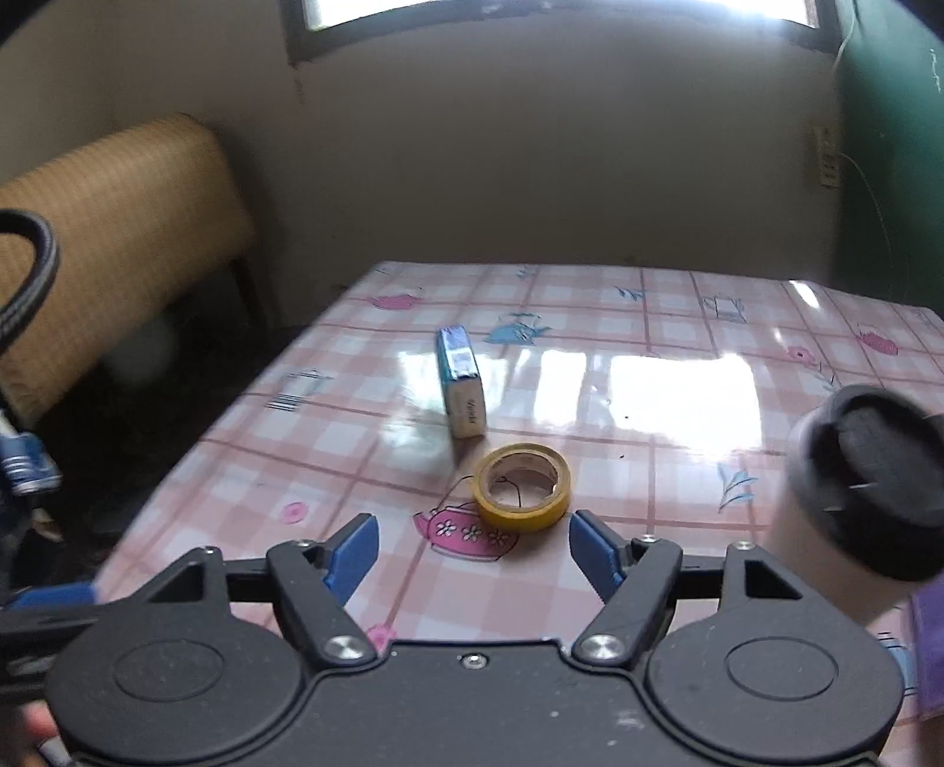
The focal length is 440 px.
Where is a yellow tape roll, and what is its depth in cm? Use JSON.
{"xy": [522, 485], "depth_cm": 26.8}
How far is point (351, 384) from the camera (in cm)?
38.2
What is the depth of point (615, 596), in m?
0.070
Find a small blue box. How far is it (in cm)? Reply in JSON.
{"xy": [460, 383], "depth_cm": 28.6}
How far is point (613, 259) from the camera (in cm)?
106.4
